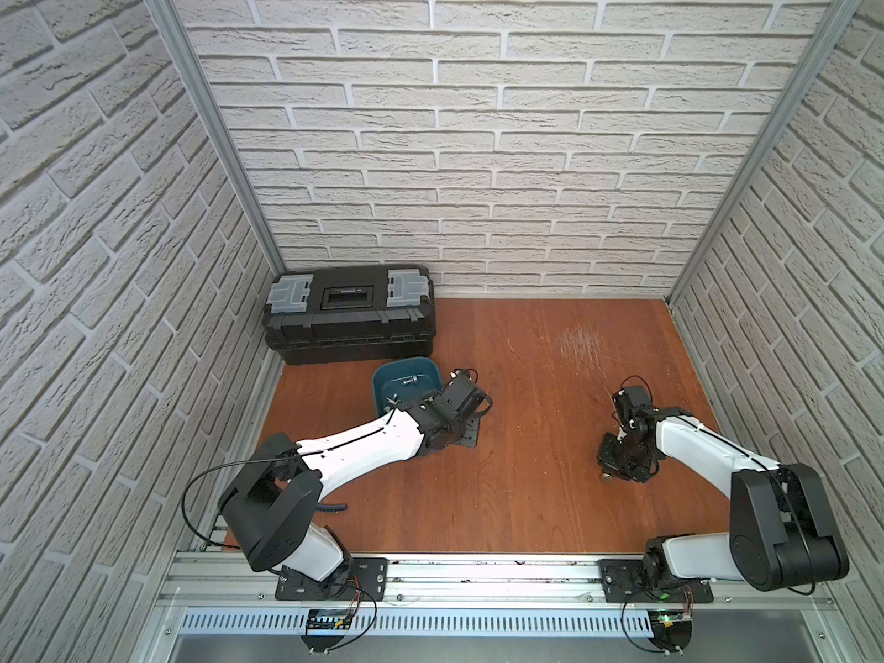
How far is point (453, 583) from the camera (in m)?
0.768
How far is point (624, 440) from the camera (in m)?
0.768
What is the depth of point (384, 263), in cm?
118.2
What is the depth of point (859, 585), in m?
0.687
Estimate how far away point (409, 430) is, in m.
0.579
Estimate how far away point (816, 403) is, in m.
0.760
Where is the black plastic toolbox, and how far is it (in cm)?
(343, 313), 95.3 cm
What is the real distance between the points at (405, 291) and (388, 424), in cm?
48.6
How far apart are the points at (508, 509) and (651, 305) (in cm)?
76.6
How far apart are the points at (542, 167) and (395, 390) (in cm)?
65.3
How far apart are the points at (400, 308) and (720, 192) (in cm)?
84.6
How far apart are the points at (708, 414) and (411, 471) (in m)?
0.734
